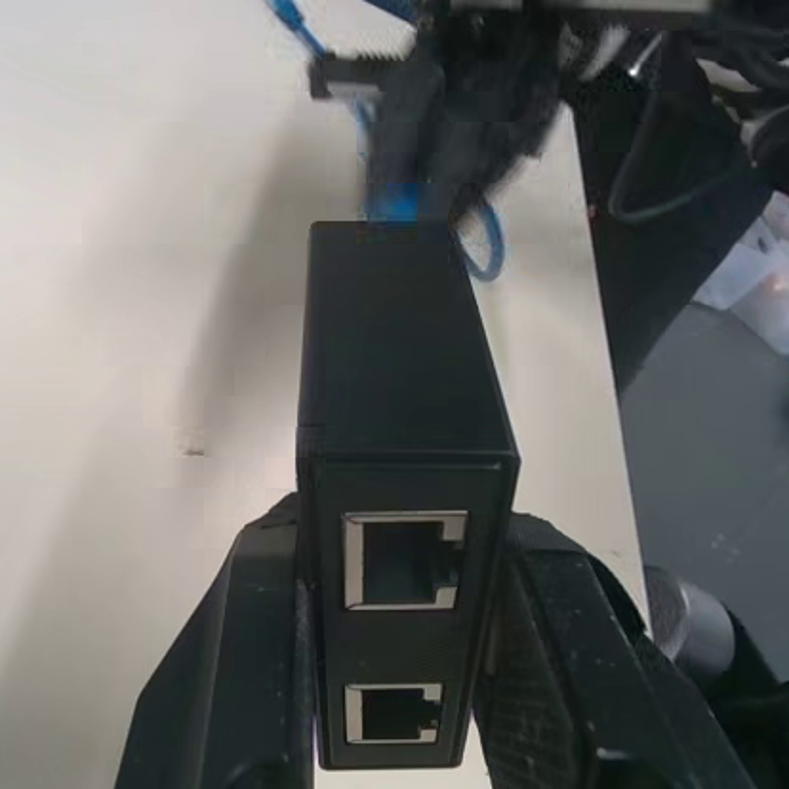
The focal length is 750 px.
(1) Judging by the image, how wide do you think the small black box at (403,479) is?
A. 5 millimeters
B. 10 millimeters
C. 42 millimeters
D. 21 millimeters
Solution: D.
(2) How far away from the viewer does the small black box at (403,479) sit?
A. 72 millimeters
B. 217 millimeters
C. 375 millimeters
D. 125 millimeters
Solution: A.
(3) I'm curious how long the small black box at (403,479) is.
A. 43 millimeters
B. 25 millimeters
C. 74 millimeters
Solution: C.
